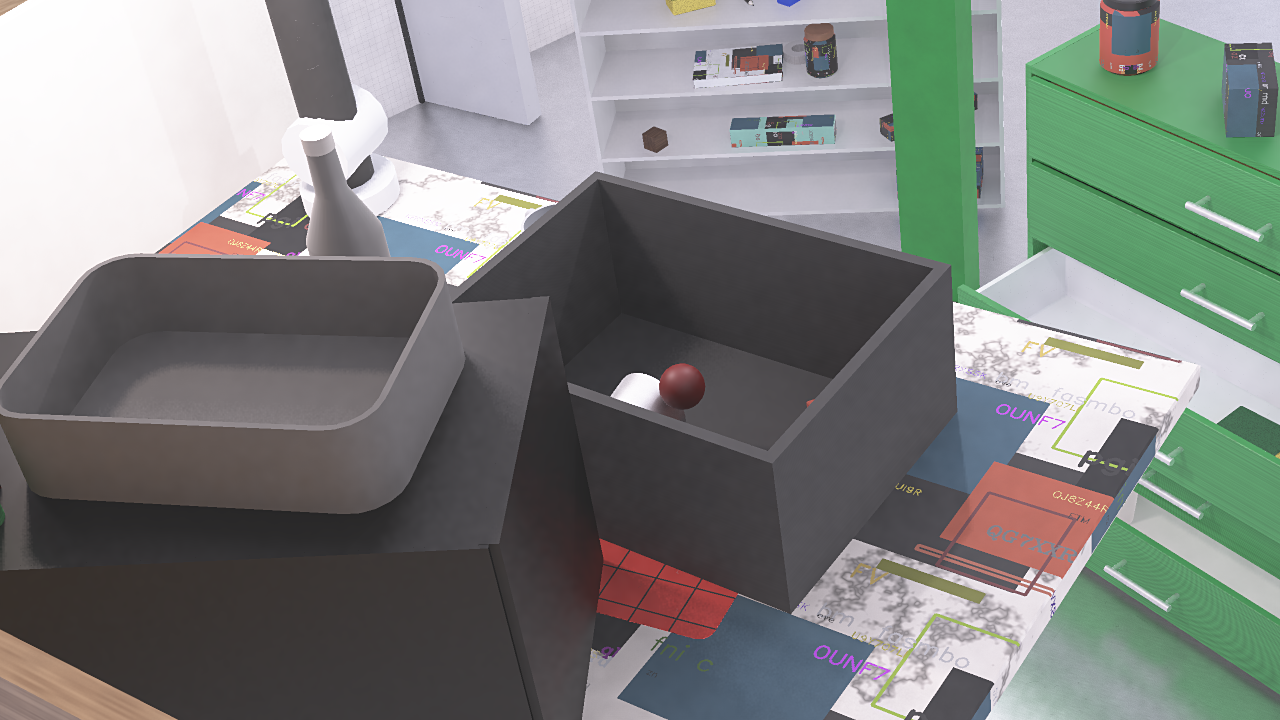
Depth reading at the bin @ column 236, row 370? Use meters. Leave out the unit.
1.43
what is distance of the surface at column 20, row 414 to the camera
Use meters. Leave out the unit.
1.30
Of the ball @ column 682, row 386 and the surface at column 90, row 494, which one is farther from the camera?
ball @ column 682, row 386
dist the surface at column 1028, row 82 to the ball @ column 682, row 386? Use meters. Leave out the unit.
1.18
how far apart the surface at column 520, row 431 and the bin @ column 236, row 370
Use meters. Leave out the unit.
0.26
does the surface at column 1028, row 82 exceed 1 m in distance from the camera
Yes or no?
Yes.
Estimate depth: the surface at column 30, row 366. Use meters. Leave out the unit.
1.37
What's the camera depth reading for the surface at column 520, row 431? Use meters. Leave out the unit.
1.33
